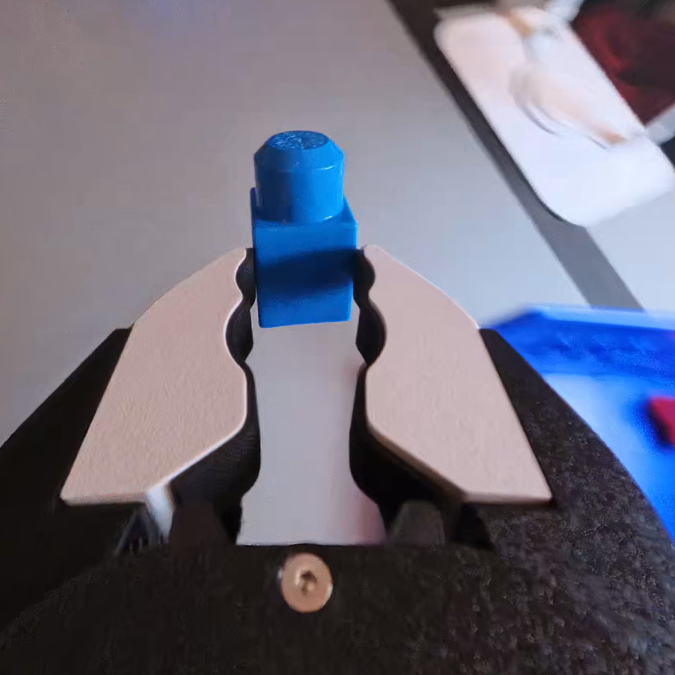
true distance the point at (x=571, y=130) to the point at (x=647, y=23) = 1.516m.
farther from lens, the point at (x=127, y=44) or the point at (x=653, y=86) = The point at (x=653, y=86).
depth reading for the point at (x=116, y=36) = 0.277m.
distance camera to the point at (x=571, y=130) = 0.385m.
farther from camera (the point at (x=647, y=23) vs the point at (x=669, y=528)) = The point at (x=647, y=23).
